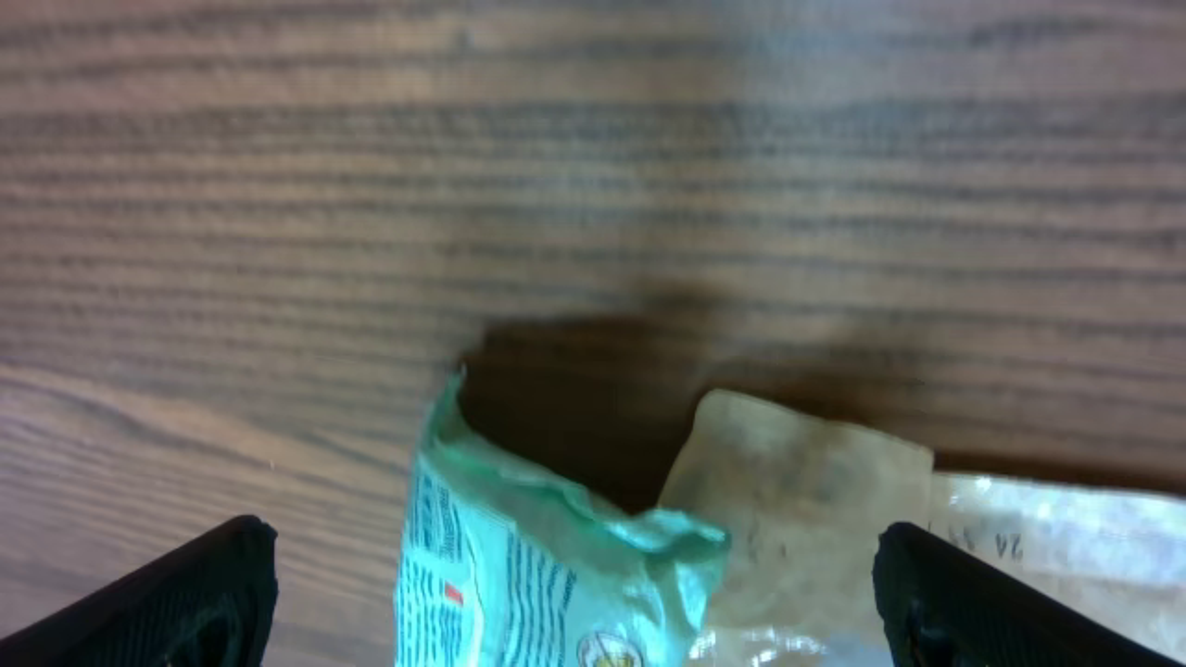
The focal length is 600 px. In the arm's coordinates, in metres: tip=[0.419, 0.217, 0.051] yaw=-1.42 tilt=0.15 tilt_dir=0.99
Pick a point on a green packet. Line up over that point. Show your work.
Green packet: at (538, 554)
Spot straight below the gripper: (598, 484)
Error right in the image ≈ -0.011 m
Error up in the image ≈ -0.013 m
Image right, in the arm's axes = (cos(yaw), sin(yaw)) = (cos(-1.42), sin(-1.42)) = (0.150, -0.989)
Image up, in the arm's axes = (-sin(yaw), cos(yaw)) = (0.989, 0.150)
Move = error right * image right + error up * image up = -0.011 * (0.150, -0.989) + (-0.013) * (0.989, 0.150) = (-0.015, 0.009) m
Goal = tip + move = (0.419, 0.217) + (-0.015, 0.009) = (0.404, 0.226) m
Length of the move = sqrt((-0.015)^2 + 0.009^2) = 0.017 m
Lined up already (within 0.02 m)? 0.017 < 0.02, so yes
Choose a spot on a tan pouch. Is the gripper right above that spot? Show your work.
Tan pouch: at (797, 491)
Spot straight below the gripper: (598, 484)
Error right in the image ≈ 0.039 m
Error up in the image ≈ -0.006 m
Image right, in the arm's axes = (cos(yaw), sin(yaw)) = (cos(-1.42), sin(-1.42)) = (0.150, -0.989)
Image up, in the arm's axes = (-sin(yaw), cos(yaw)) = (0.989, 0.150)
Move = error right * image right + error up * image up = 0.039 * (0.150, -0.989) + (-0.006) * (0.989, 0.150) = (0.000, -0.039) m
Goal = tip + move = (0.419, 0.217) + (0.000, -0.039) = (0.419, 0.178) m
Length of the move = sqrt(0.000^2 + (-0.039)^2) = 0.039 m
Lined up (within 0.02 m)? 0.039 >= 0.02, so no
